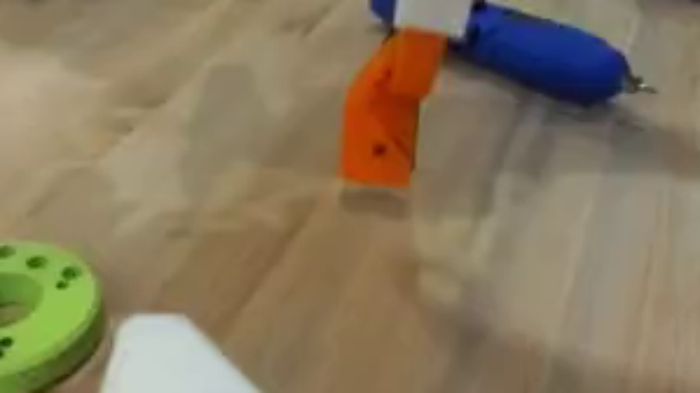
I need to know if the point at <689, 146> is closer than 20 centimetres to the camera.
Nope
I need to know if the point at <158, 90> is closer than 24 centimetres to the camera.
Nope
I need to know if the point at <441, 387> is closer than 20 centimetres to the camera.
Nope
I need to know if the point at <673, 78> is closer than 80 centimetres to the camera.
Yep
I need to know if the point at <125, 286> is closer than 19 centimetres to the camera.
Nope
